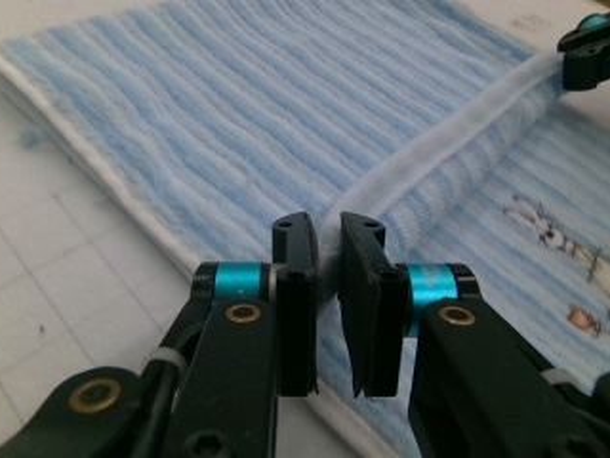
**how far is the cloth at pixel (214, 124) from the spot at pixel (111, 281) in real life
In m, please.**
0.084

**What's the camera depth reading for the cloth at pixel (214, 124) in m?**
0.179

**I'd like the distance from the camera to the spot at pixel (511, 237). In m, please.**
0.182

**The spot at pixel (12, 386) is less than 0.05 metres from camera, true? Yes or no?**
No.

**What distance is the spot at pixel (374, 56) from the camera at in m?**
0.253

